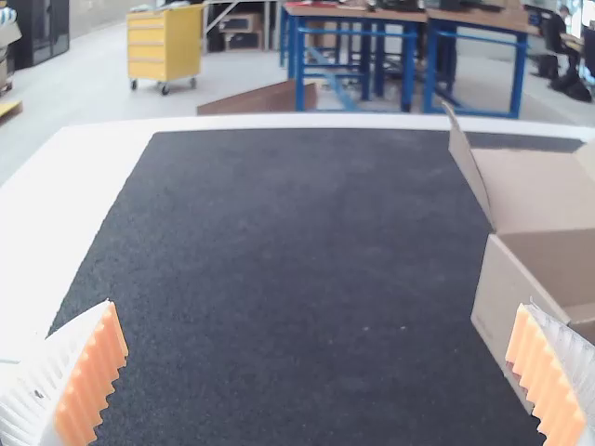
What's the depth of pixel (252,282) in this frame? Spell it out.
Forty-nine centimetres.

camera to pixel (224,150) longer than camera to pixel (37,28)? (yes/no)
No.

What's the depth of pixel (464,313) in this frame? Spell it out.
Forty-five centimetres.

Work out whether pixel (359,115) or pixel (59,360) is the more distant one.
Pixel (359,115).

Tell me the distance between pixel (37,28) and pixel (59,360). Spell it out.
Seven hundred fifty-two centimetres.

